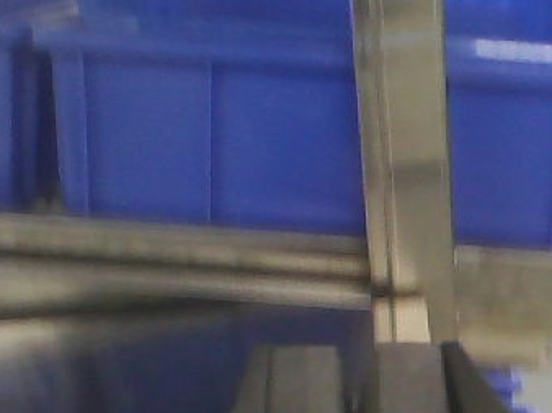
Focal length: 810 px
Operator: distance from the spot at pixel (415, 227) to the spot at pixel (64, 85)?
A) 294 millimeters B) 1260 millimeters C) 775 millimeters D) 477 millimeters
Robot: A)
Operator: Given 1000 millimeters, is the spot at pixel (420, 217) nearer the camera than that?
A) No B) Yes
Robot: B)
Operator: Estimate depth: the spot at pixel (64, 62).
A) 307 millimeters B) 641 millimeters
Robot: B)
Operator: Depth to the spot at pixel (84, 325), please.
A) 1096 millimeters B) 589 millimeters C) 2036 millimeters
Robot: B)
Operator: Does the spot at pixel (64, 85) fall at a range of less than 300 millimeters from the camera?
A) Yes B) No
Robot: B)
